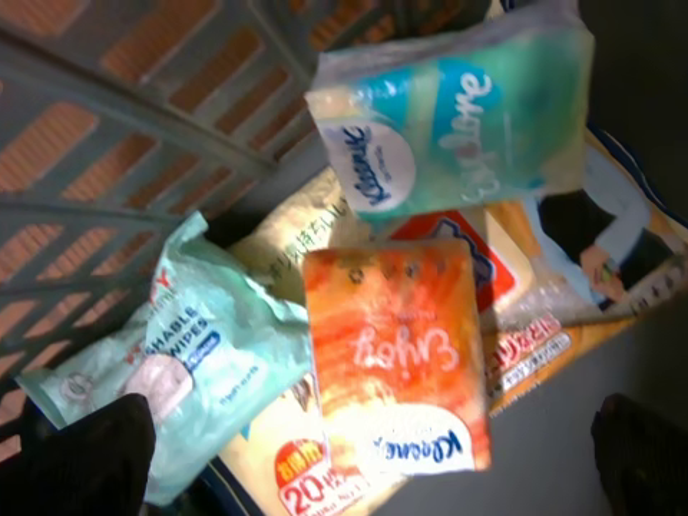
Tap the pale green wipes pack at 172,357 on its side farthest from the orange Kleenex pack at 394,351. Does it scoot left or right as the camera sees it?
(A) left
(B) right

(B)

If the arm reached for the image centre instead of the pale green wipes pack at 172,357, which way would it be off from the pale green wipes pack at 172,357, left or right?
(A) right
(B) left

(A)

If the camera panned right, would the grey basket at 78,171's distance from the centre of the view grow?
(A) yes
(B) no

(A)

